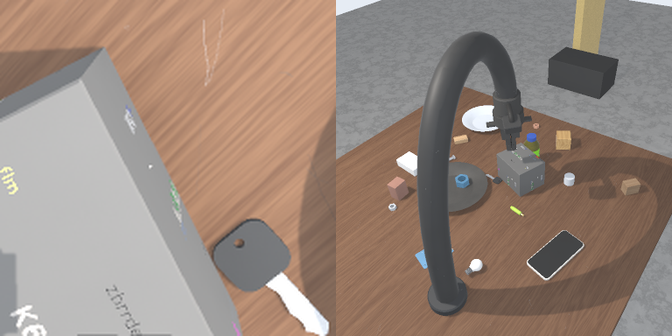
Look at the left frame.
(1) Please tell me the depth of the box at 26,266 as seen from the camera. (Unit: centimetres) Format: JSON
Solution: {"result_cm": 19.2}
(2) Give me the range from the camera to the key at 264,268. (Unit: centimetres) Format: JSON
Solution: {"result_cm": 28.6}
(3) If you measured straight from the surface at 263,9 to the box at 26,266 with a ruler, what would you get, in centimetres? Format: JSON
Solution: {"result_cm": 13.2}
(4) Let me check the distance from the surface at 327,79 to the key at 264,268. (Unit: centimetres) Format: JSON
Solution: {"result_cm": 7.7}
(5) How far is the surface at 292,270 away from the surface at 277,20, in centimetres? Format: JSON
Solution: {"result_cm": 9.8}
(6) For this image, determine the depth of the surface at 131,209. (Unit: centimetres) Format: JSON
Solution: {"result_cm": 18.9}
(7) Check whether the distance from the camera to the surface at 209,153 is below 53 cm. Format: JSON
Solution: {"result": true}
